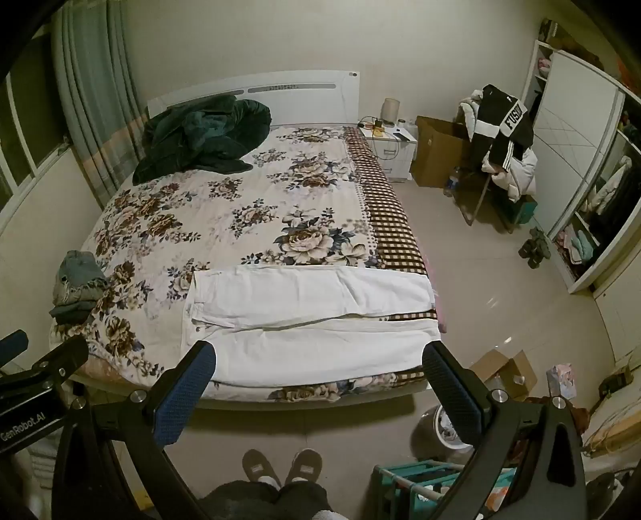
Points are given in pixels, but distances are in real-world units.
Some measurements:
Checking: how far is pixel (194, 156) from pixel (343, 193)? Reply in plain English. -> My estimate is 0.94 m.
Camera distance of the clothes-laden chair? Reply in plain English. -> Looks like 1.27 m.
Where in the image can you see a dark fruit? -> I can't see the dark fruit here.
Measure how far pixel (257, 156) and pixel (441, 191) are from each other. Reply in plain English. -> Close to 1.71 m.
